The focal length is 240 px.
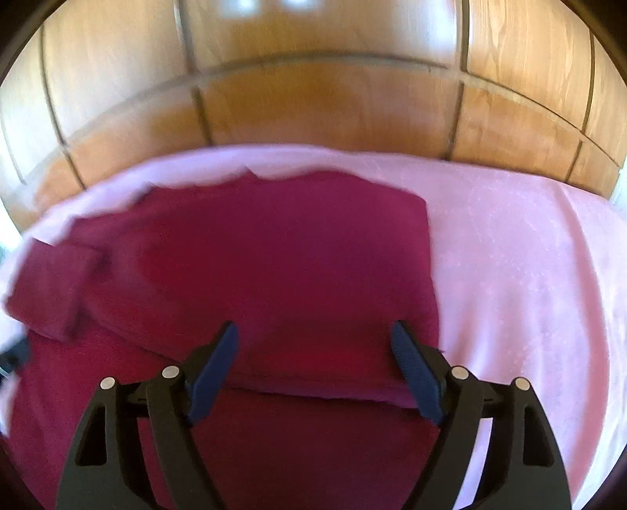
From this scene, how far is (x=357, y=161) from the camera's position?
27.0 cm

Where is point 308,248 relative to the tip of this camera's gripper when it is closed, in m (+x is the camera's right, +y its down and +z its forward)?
(-0.003, -0.044, 0.025)

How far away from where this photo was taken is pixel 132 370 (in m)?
0.109

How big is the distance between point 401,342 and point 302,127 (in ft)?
1.053

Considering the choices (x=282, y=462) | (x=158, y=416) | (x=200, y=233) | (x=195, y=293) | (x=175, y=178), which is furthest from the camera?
(x=175, y=178)

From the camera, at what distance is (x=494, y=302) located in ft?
0.440

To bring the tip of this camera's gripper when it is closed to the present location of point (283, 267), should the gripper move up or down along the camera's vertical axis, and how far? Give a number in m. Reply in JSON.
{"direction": "up", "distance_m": 0.032}

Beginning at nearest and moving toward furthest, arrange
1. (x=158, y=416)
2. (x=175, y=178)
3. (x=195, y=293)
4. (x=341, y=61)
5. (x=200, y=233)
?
(x=158, y=416) → (x=195, y=293) → (x=200, y=233) → (x=341, y=61) → (x=175, y=178)

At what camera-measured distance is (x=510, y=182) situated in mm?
243

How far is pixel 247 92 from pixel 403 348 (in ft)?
1.150

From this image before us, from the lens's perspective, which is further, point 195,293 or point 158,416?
point 195,293

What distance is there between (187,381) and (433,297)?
13.4 cm

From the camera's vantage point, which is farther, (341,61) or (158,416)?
(341,61)

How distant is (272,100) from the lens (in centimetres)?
28.3

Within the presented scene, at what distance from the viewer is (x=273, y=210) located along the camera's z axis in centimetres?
17.2

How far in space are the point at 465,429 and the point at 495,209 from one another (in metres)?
0.242

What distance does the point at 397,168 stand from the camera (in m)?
0.253

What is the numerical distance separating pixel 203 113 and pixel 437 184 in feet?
1.109

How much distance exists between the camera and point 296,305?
0.133 metres

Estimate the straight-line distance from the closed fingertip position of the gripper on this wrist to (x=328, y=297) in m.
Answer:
0.019

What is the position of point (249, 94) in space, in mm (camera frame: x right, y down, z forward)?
(-88, -233, 274)

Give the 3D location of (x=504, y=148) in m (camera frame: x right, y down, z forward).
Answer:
(0.340, -0.197, 0.290)

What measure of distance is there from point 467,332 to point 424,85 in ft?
1.047

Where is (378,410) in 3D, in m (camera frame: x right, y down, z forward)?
(0.033, 0.073, 0.098)

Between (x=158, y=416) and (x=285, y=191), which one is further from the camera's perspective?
(x=285, y=191)

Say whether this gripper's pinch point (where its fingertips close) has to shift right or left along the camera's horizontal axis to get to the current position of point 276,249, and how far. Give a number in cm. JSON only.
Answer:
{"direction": "left", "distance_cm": 2.4}

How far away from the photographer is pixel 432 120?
0.285 metres
